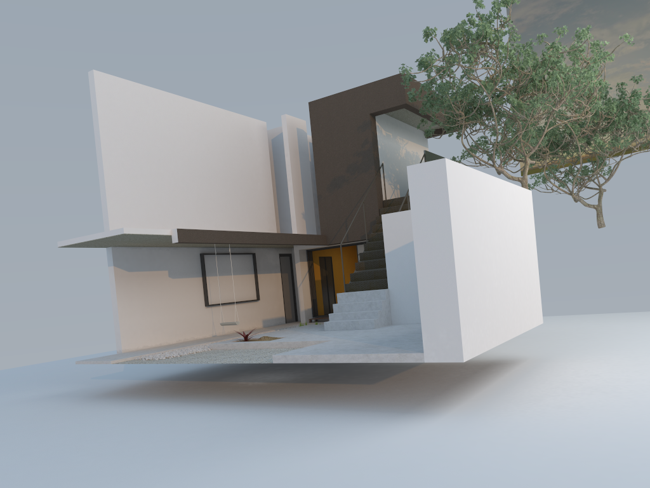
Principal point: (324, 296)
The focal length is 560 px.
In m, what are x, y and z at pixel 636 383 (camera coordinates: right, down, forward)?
(4.12, 1.14, 7.39)

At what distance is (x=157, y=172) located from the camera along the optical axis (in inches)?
496

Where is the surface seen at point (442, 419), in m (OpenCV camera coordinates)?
(1.36, 1.42, 6.53)

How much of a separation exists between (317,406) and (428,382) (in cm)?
202

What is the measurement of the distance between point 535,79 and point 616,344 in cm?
554

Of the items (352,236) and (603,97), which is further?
(603,97)

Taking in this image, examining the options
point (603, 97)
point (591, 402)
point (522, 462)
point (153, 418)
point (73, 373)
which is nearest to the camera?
point (522, 462)

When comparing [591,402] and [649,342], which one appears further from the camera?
[649,342]

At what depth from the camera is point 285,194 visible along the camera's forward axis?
54.7ft

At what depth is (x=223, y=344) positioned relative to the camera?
35.2 feet

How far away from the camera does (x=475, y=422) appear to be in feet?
20.5

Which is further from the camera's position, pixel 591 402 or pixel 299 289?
pixel 299 289

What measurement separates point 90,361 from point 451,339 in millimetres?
7000

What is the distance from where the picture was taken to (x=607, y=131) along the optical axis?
16.4 metres

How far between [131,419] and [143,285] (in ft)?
14.9

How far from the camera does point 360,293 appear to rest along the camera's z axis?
38.0ft

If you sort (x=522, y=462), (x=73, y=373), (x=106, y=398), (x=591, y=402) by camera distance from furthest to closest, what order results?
(x=73, y=373) → (x=106, y=398) → (x=591, y=402) → (x=522, y=462)

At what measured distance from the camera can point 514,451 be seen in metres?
5.13

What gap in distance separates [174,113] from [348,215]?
4821 millimetres

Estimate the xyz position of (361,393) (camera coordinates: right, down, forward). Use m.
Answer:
(0.55, 1.46, 8.47)

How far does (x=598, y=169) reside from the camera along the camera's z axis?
52.1 feet

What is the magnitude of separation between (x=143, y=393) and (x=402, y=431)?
6.01 meters

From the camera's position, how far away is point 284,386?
9.72 meters
